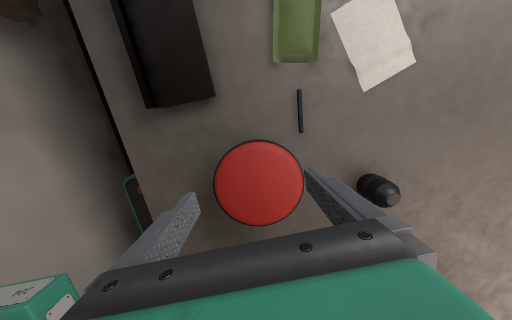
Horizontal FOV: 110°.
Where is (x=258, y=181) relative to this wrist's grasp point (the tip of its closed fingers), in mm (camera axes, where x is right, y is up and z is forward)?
(10, -16, 211)

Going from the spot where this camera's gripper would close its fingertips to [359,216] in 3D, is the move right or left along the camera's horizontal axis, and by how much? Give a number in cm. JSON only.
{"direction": "right", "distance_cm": 5.7}

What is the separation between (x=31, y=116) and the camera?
0.790 metres

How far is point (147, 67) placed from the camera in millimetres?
412

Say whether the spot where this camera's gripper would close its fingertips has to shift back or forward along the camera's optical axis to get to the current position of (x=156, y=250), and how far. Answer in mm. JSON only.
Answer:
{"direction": "back", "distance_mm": 76}

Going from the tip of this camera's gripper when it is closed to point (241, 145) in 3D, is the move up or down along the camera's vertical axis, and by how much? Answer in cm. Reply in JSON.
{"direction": "up", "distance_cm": 6.2}

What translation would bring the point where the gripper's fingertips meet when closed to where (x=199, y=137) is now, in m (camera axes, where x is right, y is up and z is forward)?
(-0.144, 0.091, 0.292)

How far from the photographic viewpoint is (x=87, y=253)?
0.900 m

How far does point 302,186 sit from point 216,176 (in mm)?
194

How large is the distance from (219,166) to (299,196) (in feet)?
0.631

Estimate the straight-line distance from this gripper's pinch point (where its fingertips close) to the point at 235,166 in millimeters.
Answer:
206

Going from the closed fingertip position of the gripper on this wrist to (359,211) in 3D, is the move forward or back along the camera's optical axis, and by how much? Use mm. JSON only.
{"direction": "back", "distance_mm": 91}

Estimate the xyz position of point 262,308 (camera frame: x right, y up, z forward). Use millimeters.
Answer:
(2, -37, 45)

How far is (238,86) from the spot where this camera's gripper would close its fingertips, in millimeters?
343

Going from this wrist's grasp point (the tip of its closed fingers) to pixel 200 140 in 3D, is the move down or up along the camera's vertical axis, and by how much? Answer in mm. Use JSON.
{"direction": "up", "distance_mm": 83}

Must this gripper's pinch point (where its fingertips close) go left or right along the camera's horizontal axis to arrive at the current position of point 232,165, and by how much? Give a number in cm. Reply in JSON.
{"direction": "left", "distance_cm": 4.5}

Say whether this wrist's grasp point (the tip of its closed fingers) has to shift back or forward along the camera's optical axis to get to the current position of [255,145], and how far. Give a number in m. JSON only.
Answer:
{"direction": "forward", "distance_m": 0.196}

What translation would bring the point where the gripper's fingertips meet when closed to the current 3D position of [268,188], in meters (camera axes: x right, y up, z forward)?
(0.033, -0.032, 0.215)

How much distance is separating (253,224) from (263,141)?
0.642 feet

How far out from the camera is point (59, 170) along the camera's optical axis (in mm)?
854
